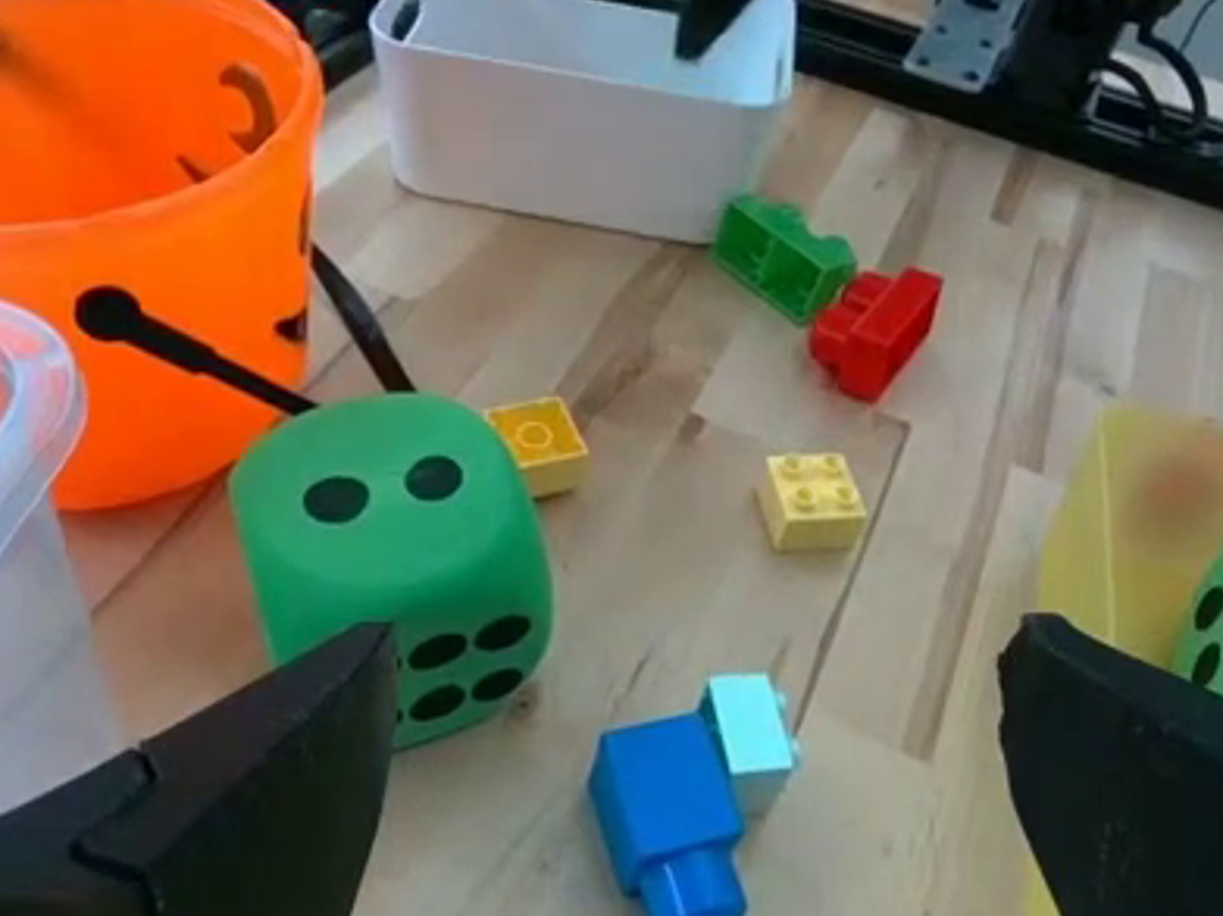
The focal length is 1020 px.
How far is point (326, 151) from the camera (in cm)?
53.1
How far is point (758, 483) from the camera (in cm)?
40.7
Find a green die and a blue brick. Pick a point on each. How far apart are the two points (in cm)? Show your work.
Green die: at (380, 498), depth: about 27.8 cm
Blue brick: at (664, 798), depth: about 28.2 cm
Difference in the image plane: about 11.4 cm
Depth difference = 28.2 - 27.8 = 0.4 cm
Distance = sqrt(difference in the image plane^2 + depth difference^2) = sqrt(11.4^2 + 0.4^2) = 11.4 cm
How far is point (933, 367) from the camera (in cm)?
46.8
